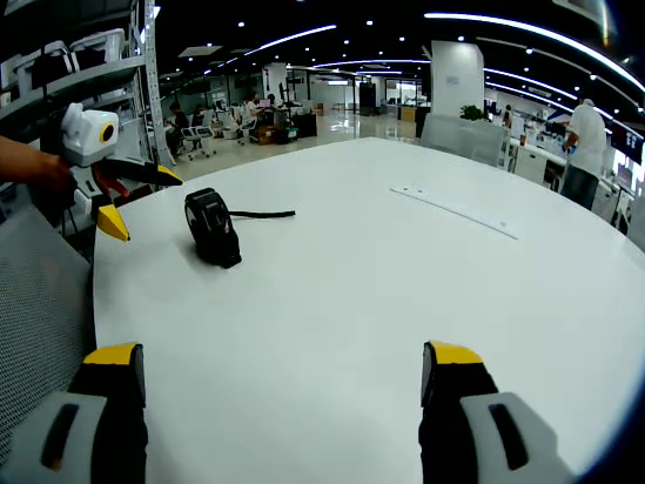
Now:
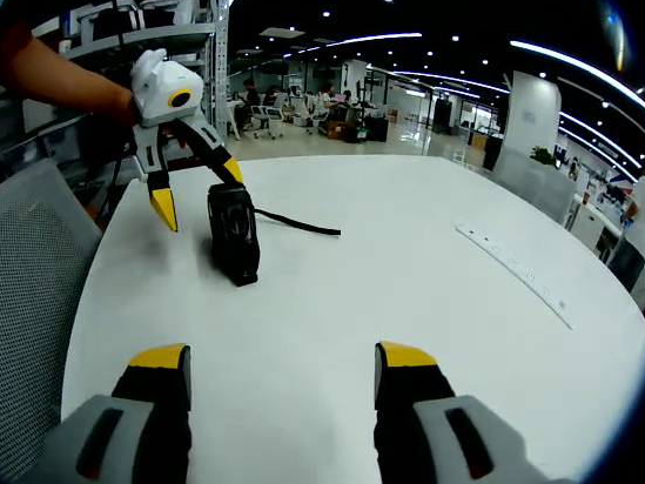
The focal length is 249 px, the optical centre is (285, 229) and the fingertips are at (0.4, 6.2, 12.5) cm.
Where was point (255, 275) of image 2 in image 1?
[239, 256]
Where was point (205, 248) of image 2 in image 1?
[189, 248]
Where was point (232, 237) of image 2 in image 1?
[214, 229]
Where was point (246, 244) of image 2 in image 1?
[225, 234]
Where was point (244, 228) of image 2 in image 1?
[223, 220]
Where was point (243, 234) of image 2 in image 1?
[223, 225]
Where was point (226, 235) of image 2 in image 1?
[209, 229]
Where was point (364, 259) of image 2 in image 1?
[320, 227]
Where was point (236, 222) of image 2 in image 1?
[217, 216]
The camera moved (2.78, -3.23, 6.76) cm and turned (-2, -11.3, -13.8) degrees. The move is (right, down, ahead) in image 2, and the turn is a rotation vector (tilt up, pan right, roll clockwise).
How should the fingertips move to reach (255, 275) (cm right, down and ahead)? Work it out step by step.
Same point in image 1: (239, 256)
Lens distortion: small
With the camera's turn undone = (239, 256) rotated by (2, 11.3, 13.8) degrees = (284, 241)
Disparity in y = 241 - 275 = -34 px
Pixels from centre = 241 - 229 = 12 px
Depth = (focal length · move down - pixels from centre · move ahead) / disparity = (249 · (-3.23) - 12 · 6.76) / (-34) = (-804.27 - 81.12) / (-34) = -885.39 / (-34) = 26.0 cm
Right of the camera = (x - centre x) · depth / focal length = (255 - 285) · 26.0 / 249 = -3.1 cm
Down from the camera = (y - centre y) · depth / focal length = (275 - 229) · 26.0 / 249 = 4.8 cm
From the fingertips = (right, down, depth) - fingertips = (-3.1, 4.8, 26.0) - (0.4, 6.2, 12.5) = (-3.5, -1.4, 13.5) cm
Between the fingers? no
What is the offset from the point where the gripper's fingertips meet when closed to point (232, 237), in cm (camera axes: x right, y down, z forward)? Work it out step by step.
Same point in image 1: (214, 229)
Lens distortion: small
With the camera's turn undone = (214, 229) rotated by (2, 11.3, 13.8) degrees = (267, 210)
Disparity in x = 267 - 232 = 35 px
Pixels from centre = 267 - 285 = -18 px
Depth = (focal length · move right - pixels from centre · move ahead) / disparity = (249 · 2.78 - (-18) · 6.76) / 35 = (692.22 - (-121.68)) / 35 = 813.9 / 35 = 23.3 cm
Right of the camera = (x - centre x) · depth / focal length = (232 - 285) · 23.3 / 249 = -5.0 cm
Down from the camera = (y - centre y) · depth / focal length = (237 - 229) · 23.3 / 249 = 0.7 cm
From the fingertips = (right, down, depth) - fingertips = (-5.0, 0.7, 23.3) - (0.4, 6.2, 12.5) = (-5.4, -5.5, 10.8) cm
Between the fingers? no
